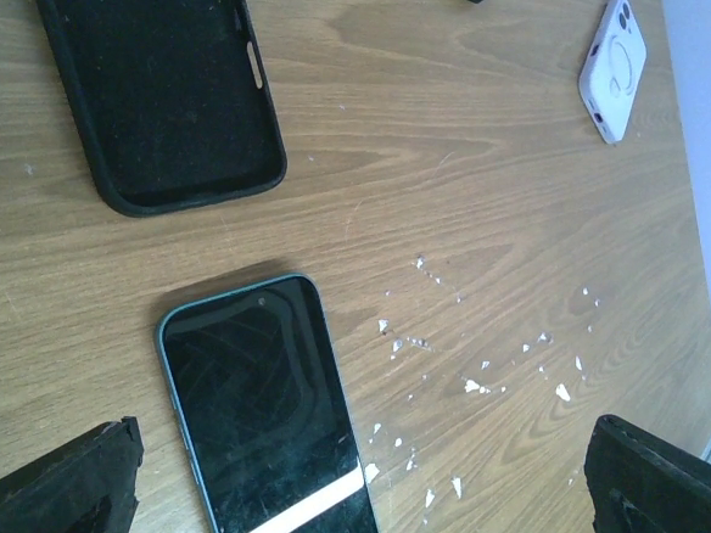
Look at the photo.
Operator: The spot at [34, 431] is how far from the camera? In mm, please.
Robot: Close to 151 mm.
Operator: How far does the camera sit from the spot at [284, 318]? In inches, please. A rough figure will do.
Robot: The depth is 8 in.
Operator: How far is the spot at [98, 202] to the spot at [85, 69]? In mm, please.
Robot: Around 45 mm, point to point.
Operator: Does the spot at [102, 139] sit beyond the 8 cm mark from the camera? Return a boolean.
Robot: True
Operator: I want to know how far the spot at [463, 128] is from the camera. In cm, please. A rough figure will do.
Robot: It's about 31 cm away.
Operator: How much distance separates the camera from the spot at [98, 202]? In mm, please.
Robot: It's roughly 169 mm from the lens.
